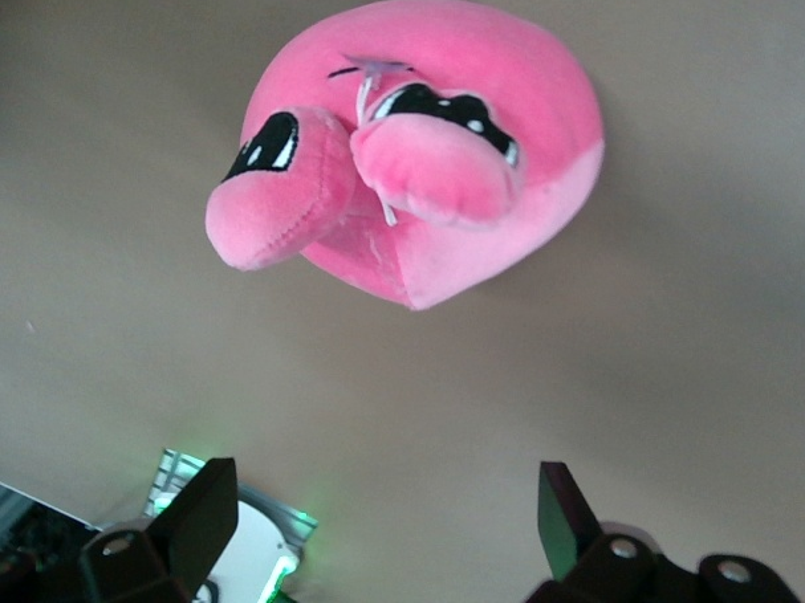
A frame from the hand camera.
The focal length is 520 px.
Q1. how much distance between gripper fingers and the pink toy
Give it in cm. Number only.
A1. 10.5

